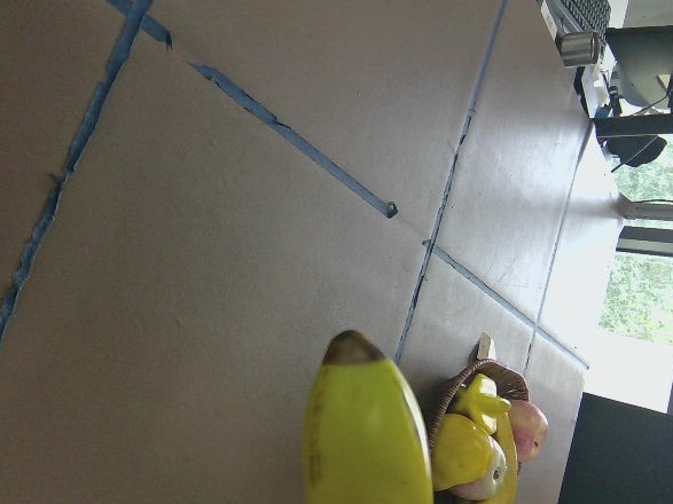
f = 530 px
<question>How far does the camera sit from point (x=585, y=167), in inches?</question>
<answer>Roughly 40.0 inches from the viewpoint.</answer>
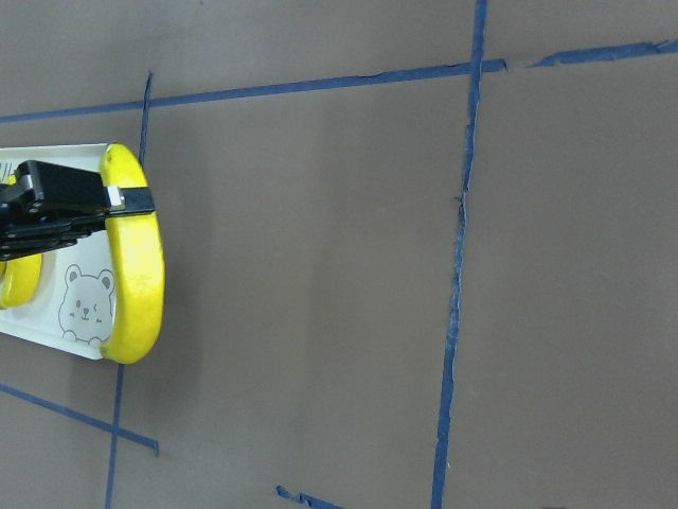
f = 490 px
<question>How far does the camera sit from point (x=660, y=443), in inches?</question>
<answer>Roughly 13.2 inches from the viewpoint.</answer>
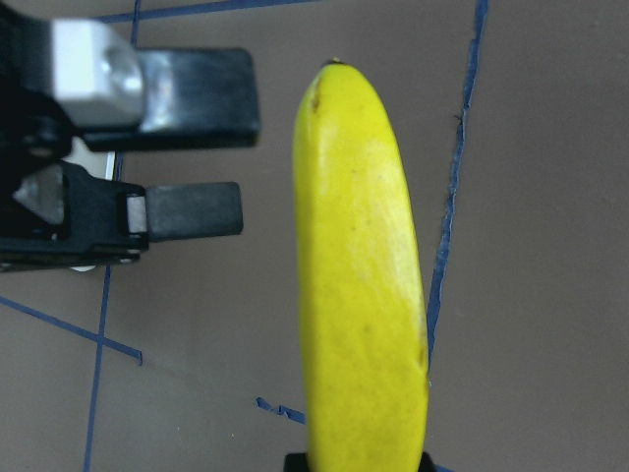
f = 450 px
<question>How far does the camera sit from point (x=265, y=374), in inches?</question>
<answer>Roughly 17.8 inches from the viewpoint.</answer>
